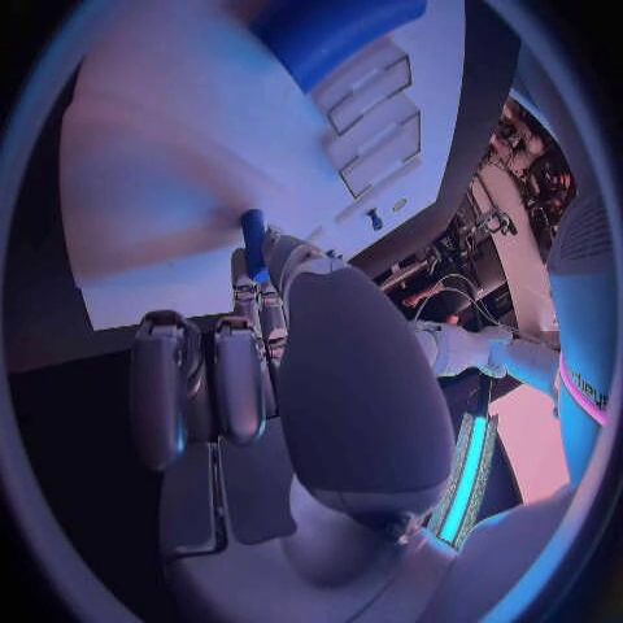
Question: the depth at the blue peg at (253, 242)?
Answer: 115mm

Question: How far off is pixel (419, 227) from whoever took this picture?
Answer: 352mm

Question: Of the two, pixel (338, 251) and pixel (273, 117), which is closest to the camera?
Answer: pixel (273, 117)

Question: Tell me whether pixel (440, 204) is closer to the camera than pixel (351, 130).
Answer: no

